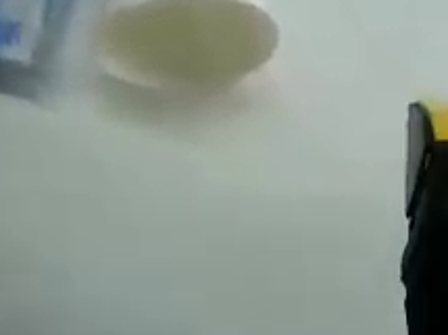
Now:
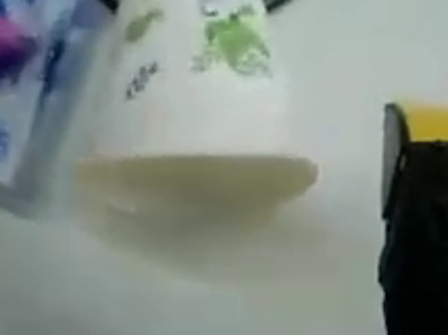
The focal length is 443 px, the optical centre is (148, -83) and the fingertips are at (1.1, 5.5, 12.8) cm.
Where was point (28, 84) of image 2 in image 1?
out of view
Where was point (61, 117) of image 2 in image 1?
[65, 11]
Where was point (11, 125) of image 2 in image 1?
[23, 17]
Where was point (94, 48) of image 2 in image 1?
out of view
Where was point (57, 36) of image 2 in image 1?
out of view
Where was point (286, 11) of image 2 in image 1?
out of view
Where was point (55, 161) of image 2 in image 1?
[63, 44]
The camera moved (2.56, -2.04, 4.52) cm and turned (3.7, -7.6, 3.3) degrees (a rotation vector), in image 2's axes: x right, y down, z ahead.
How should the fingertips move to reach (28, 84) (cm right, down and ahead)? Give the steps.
Same point in image 1: out of view, so can't triangulate
Depth ≈ 17.1 cm
Right of the camera ≈ -5.0 cm
Down from the camera ≈ 7.0 cm
Offset = (right, down, depth) − fingertips = (-5.0, 7.0, 17.1) − (1.1, 5.5, 12.8) = (-6.1, 1.5, 4.3) cm
Is that point where the fingertips would close? no
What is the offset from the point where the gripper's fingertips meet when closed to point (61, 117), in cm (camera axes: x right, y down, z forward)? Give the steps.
Same point in image 1: (65, 11)
Lens distortion: too large to triangulate
Depth ≈ 16.9 cm
Right of the camera ≈ -3.6 cm
Down from the camera ≈ 8.4 cm
Offset = (right, down, depth) − fingertips = (-3.6, 8.4, 16.9) − (1.1, 5.5, 12.8) = (-4.7, 2.9, 4.1) cm
Is that point where the fingertips would close? no
